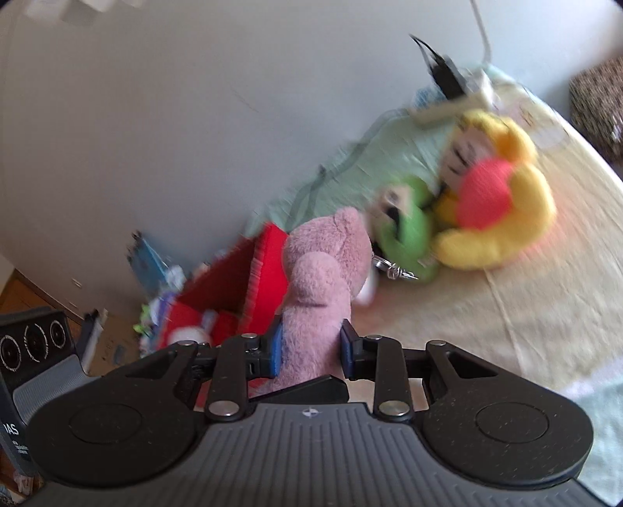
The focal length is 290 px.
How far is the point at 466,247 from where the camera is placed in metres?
0.236

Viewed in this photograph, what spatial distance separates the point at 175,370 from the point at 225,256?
14.81 inches

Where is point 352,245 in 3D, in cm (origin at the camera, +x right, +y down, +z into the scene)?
(2.2, -0.5, 15.9)

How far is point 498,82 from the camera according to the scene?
383mm

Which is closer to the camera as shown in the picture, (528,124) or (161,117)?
(528,124)

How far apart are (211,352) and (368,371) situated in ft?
0.177

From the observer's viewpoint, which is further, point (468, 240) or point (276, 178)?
point (276, 178)

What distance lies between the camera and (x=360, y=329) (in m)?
0.339

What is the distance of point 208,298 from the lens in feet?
1.675

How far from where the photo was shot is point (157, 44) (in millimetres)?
489

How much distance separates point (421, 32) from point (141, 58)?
0.662m

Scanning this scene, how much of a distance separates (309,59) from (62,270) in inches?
73.13

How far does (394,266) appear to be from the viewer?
311 mm

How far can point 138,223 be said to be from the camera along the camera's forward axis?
96.0 cm

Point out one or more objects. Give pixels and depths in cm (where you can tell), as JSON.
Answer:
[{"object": "yellow plush toy", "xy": [502, 203], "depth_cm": 21.4}, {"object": "green plush toy", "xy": [409, 234], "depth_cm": 28.8}, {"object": "red box", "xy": [249, 289]}, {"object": "bed", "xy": [506, 312], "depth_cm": 21.9}, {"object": "pink bear", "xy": [323, 281], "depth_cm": 13.2}]

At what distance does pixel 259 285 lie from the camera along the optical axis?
0.301 metres

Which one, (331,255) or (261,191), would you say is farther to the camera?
(261,191)

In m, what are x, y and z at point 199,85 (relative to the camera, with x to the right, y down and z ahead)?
(-0.274, -0.405, 0.583)
